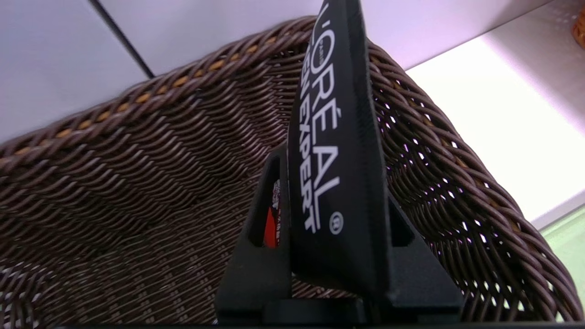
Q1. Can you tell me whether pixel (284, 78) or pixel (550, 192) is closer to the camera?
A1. pixel (284, 78)

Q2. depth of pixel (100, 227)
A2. 20.1 cm

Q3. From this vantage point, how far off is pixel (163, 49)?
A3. 14.8 cm

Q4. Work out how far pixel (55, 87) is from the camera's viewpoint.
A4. 13.8 cm

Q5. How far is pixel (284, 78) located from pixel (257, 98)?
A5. 2.0 cm

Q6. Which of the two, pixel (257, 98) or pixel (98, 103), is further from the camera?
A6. pixel (257, 98)

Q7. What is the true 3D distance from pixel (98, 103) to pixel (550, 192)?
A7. 31.5 cm

